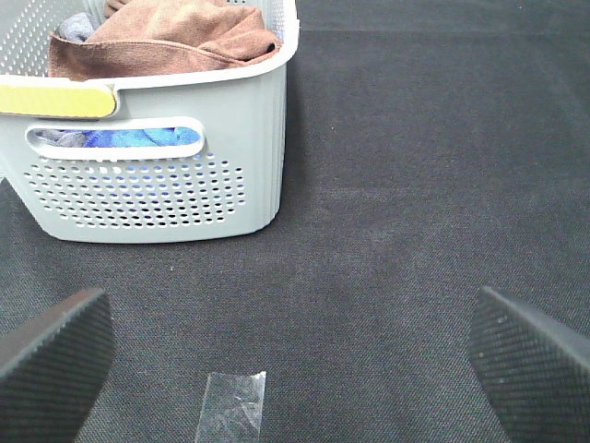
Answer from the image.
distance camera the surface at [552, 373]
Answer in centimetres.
It's 8.9cm away.

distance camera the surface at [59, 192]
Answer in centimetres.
It's 36.4cm away.

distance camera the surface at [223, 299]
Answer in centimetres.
It's 39.6cm away.

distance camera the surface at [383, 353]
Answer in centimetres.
It's 36.7cm away.

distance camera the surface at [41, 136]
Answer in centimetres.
It's 32.6cm away.

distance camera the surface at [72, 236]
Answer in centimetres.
It's 41.5cm away.

